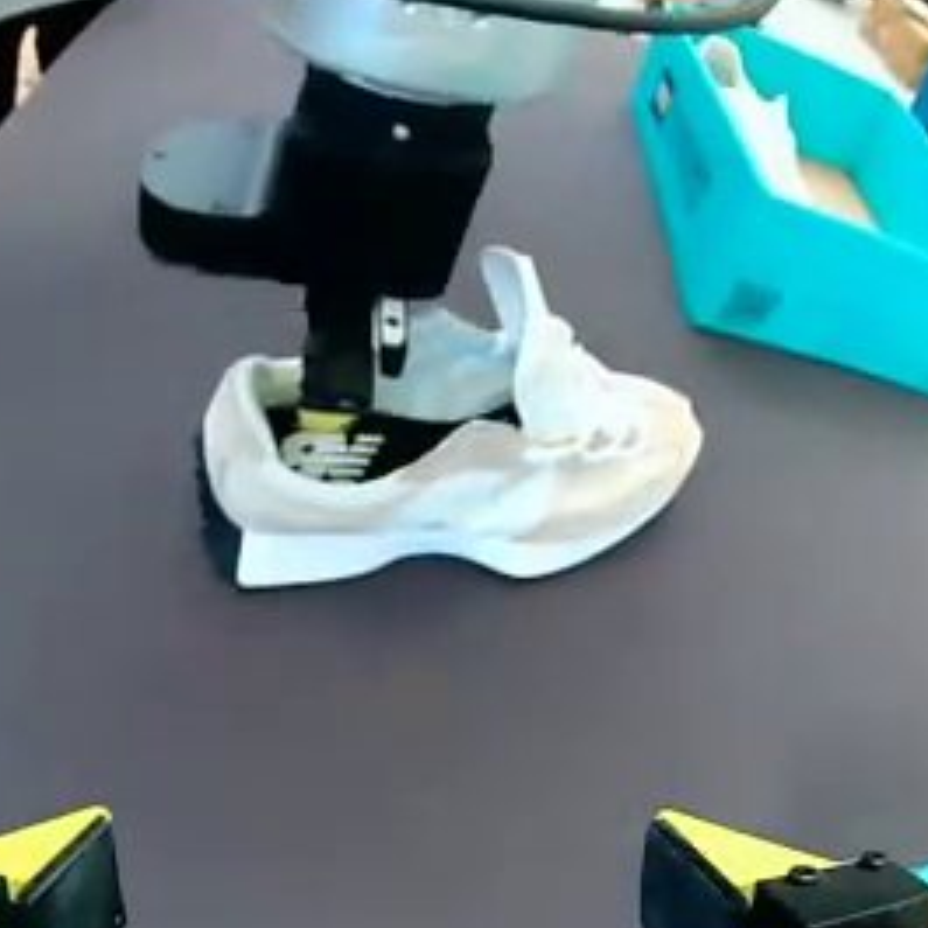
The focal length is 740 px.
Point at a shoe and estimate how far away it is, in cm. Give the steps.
Position in the image: (565, 474)
Opposite edges: (231, 543), (611, 372)
Apparent span = √((611 − 231)² + (543 − 372)²) = 417 px
Actual span ≈ 22.4 cm
Depth = focal length × actual span ÷ apparent span = 740 × 22.4 ÷ 417 = 39.8 cm
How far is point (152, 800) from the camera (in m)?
0.344
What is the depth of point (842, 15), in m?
3.295
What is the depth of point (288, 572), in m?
0.389
